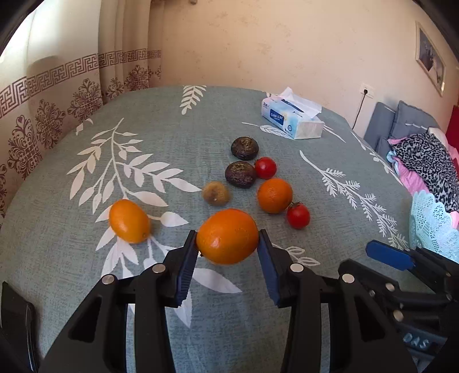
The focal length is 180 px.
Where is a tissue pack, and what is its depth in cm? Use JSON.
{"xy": [292, 120], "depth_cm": 30.8}
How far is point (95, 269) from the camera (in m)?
0.12
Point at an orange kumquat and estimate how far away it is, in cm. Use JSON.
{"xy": [227, 235], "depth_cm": 10.2}
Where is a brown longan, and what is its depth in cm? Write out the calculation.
Pixel: (215, 193)
Endpoints: (205, 185), (227, 203)
Size in pixels = √((227 − 205)² + (203 − 185)²) = 28 px
Real size ≈ 2.9 cm
Distance = focal length × real size ÷ size in pixels = 180 × 2.9 ÷ 28 = 18.6 cm
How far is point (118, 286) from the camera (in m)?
0.06
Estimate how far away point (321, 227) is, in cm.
18.5
